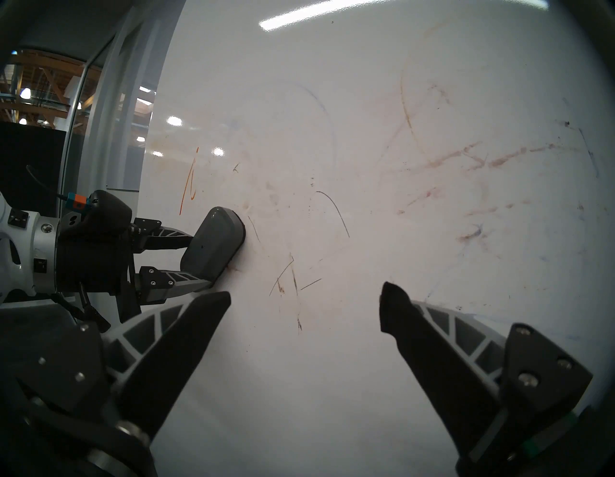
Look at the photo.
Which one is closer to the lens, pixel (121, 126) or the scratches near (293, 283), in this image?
scratches near (293, 283)

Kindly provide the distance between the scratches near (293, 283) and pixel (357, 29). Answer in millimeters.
283

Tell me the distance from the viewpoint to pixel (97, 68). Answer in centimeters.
132.1

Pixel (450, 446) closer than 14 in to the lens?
Yes.

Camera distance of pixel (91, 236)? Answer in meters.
0.187

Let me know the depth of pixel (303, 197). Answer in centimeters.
25.0

